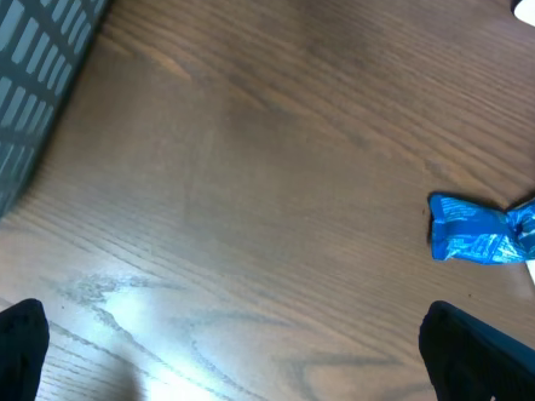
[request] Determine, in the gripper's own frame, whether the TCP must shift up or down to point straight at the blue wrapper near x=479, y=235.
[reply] Down.
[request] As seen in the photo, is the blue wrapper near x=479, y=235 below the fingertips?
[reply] No.
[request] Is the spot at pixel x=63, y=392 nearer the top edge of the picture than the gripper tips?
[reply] No.
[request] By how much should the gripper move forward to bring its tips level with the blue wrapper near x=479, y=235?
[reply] 23.9 cm.
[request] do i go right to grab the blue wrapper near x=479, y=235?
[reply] yes
